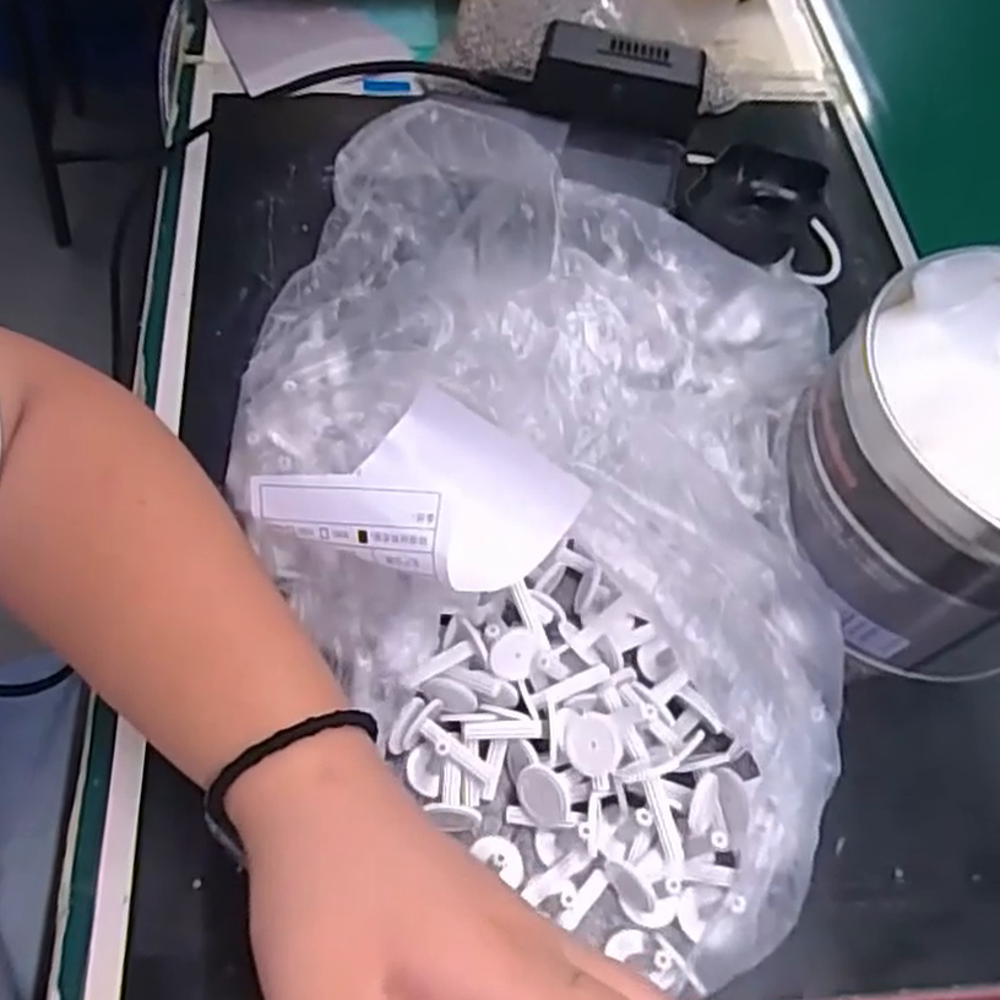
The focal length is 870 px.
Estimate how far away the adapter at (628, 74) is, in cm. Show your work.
Edges: (537, 63), (700, 97)
Physical size ≈ 7.7 cm
Size in the image = √((700 − 537)² + (97 − 63)²) = 167 px
Distance = focal length × physical size / size in the image = 870 × 7.7 / 167 = 40.1 cm
